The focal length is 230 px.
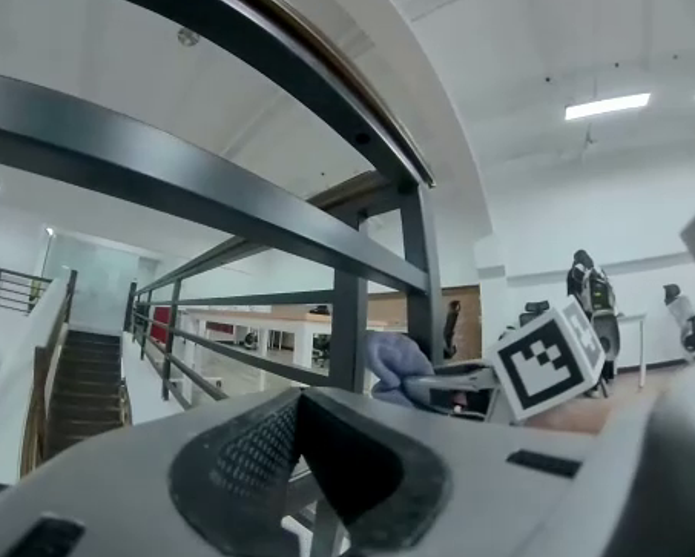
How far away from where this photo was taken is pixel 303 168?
381.9 centimetres

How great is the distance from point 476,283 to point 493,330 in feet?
2.601

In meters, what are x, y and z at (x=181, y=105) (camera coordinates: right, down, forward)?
(-2.299, -2.598, 2.340)

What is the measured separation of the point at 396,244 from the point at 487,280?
5.924 feet

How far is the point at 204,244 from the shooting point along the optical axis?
542.1 cm

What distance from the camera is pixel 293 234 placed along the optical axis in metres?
0.178

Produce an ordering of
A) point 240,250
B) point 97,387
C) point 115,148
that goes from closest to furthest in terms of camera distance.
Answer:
1. point 115,148
2. point 240,250
3. point 97,387

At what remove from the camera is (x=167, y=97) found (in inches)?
84.54

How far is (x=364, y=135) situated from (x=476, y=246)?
3.911 meters

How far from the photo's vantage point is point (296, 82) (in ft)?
0.651

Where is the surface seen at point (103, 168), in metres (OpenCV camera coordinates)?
(-0.164, -0.079, 0.096)

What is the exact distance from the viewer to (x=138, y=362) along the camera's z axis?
185.5cm

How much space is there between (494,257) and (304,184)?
3.563 m

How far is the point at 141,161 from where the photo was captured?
0.344 feet

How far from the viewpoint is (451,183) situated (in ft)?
13.108

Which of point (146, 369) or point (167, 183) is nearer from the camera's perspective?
point (167, 183)

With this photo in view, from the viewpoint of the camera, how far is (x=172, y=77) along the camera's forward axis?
188.2 centimetres

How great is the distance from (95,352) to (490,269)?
722.0cm

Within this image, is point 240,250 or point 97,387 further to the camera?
point 97,387

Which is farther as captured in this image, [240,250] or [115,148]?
[240,250]

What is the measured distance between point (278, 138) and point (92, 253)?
20.622 ft

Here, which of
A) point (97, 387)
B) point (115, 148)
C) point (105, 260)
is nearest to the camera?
point (115, 148)

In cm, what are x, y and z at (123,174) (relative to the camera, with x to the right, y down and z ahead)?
(-14.7, -7.2, 10.2)
